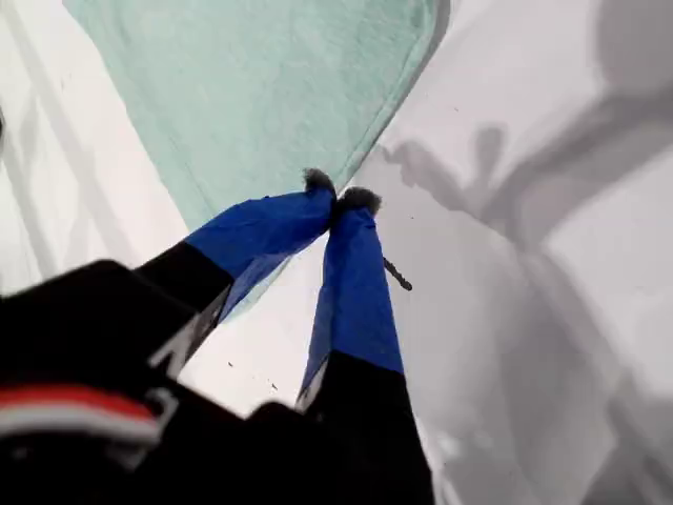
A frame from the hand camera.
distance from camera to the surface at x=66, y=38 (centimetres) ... 31.2
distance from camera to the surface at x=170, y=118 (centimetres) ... 24.3
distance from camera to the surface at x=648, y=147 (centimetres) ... 11.1
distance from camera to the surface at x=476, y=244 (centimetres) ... 14.5
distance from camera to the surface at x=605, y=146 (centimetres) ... 11.6
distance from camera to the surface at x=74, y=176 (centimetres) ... 35.3
